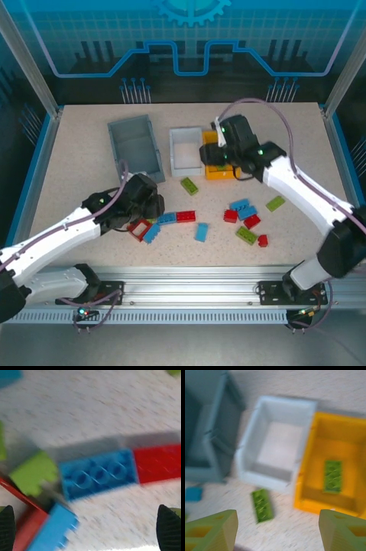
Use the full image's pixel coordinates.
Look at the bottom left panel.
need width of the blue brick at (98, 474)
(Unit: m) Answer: 0.031
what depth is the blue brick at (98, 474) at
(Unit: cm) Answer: 21.4
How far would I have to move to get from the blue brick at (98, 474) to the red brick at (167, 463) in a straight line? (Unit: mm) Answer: 65
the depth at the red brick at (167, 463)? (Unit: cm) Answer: 22.7
